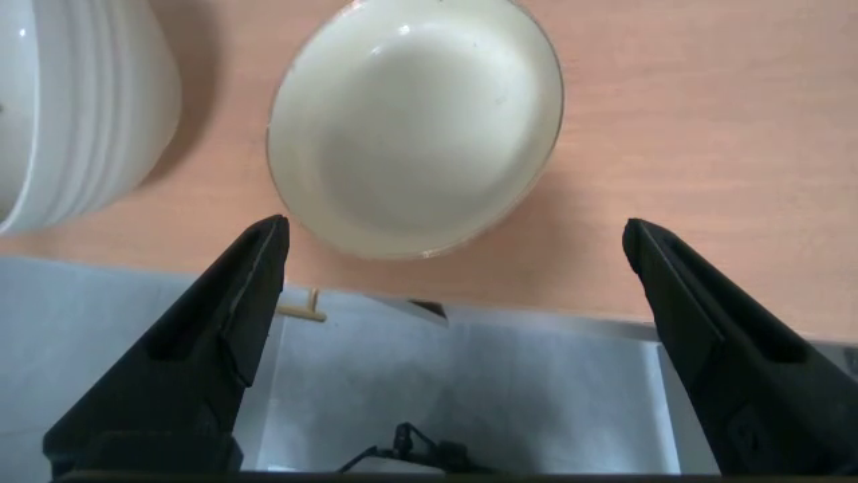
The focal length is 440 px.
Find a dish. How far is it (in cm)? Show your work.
Position in the image: (417, 128)
Edge pixels: (267, 129), (559, 129)
Size in the image = 559 - 267 = 292 px
Real size ≈ 15.7 cm
Distance from the camera = focal length * real size / size in the image = 440 * 15.7 / 292 = 23.7 cm
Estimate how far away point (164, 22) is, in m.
0.329
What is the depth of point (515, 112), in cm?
22.4
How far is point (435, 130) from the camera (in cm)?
23.6
